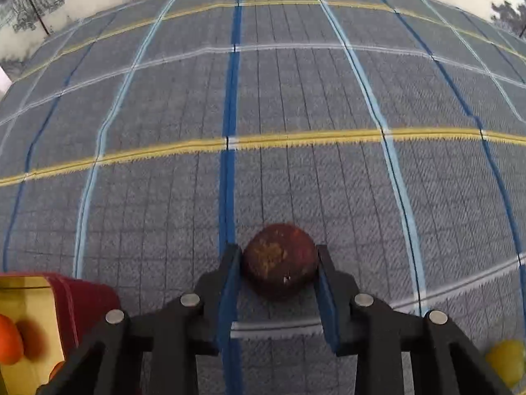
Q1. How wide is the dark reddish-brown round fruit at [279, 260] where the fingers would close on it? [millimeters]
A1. 34 mm

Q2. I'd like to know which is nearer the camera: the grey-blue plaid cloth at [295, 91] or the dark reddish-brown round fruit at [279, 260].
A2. the dark reddish-brown round fruit

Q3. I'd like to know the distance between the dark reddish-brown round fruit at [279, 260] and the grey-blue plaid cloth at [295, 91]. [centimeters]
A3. 12.6 cm

